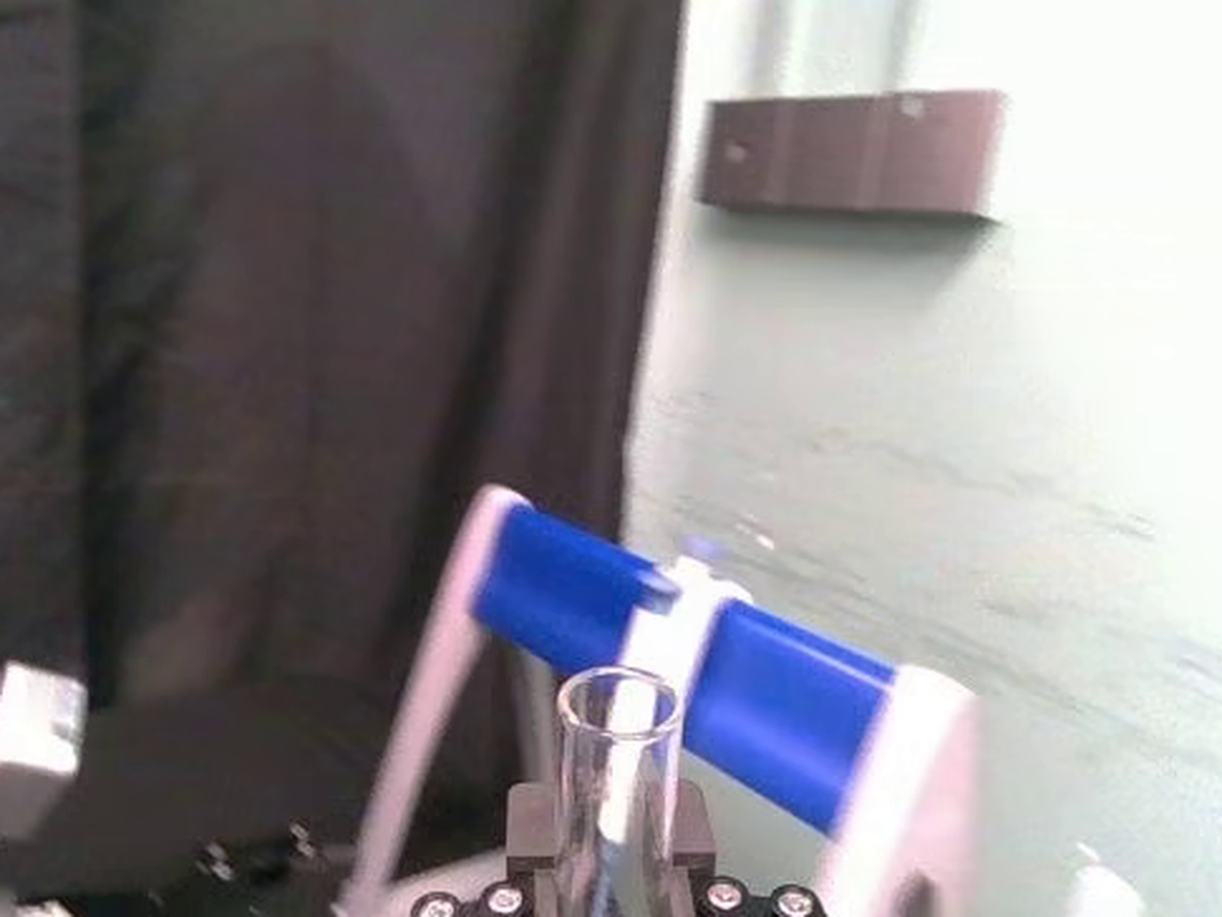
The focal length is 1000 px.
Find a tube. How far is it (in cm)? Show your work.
Location: (618, 714)
Endpoints: (559, 842), (667, 843)
Apparent size = sqrt((667 - 559)**2 + (843 - 842)**2) = 108 px
Real size ~ 1.5 cm
Distance = focal length * real size / apparent size = 1000 * 1.5 / 108 = 13.9 cm
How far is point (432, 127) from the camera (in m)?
0.825
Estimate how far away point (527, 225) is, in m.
0.880
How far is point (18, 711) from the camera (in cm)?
31.5
